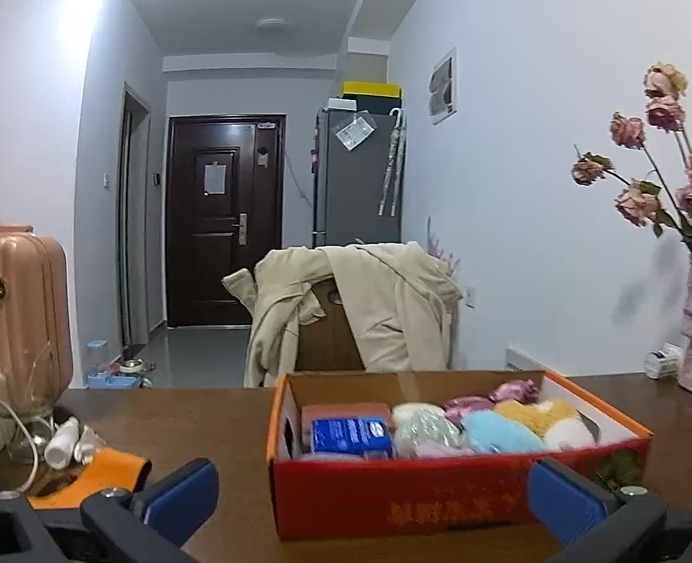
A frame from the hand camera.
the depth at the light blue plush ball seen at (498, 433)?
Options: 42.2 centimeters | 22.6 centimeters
42.2 centimeters
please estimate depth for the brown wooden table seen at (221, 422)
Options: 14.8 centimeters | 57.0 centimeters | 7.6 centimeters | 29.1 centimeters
57.0 centimeters
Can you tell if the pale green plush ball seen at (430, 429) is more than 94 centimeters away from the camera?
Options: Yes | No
No
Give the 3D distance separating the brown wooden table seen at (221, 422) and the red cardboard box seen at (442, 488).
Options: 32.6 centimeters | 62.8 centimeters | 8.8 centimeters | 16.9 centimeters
32.6 centimeters
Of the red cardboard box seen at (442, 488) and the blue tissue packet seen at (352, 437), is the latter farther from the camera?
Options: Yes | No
Yes
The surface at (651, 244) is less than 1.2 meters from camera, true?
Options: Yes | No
Yes
